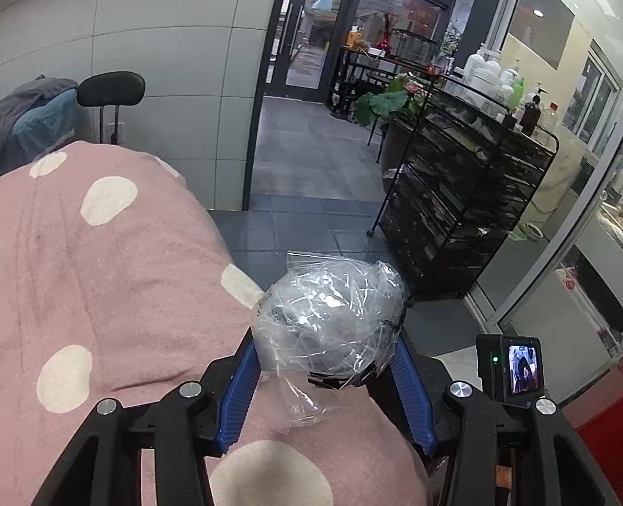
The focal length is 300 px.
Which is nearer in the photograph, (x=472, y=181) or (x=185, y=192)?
(x=185, y=192)

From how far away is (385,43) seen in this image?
3.405m

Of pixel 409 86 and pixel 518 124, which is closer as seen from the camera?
pixel 518 124

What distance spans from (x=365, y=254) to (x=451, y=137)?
2.227 feet

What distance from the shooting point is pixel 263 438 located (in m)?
0.138

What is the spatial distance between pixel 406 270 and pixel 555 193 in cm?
178.8

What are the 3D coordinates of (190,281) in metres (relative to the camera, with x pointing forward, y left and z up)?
(0.218, 0.093, -0.022)

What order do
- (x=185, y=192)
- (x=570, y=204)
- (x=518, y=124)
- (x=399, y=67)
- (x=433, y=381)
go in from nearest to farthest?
(x=433, y=381) → (x=185, y=192) → (x=518, y=124) → (x=570, y=204) → (x=399, y=67)

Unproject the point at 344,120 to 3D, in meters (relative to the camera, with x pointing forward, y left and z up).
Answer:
(3.636, -0.420, 1.730)

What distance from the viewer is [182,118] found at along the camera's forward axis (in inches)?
42.92

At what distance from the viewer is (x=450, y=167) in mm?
1002

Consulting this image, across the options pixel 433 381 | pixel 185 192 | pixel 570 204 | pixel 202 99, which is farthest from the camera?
pixel 570 204

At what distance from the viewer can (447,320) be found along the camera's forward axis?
1194 mm

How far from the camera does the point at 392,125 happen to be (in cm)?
190.6

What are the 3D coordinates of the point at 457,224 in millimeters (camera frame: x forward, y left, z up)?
(957, -507, 102)

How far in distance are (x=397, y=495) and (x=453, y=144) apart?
1107 millimetres

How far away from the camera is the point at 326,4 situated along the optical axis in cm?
303.7

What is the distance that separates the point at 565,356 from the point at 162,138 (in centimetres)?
190.0

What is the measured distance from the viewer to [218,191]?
4.538ft

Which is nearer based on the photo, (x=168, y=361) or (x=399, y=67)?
(x=168, y=361)

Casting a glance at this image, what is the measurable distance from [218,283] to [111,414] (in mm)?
169

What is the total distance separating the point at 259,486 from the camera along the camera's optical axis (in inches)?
4.60

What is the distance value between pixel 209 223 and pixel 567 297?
4.082 feet
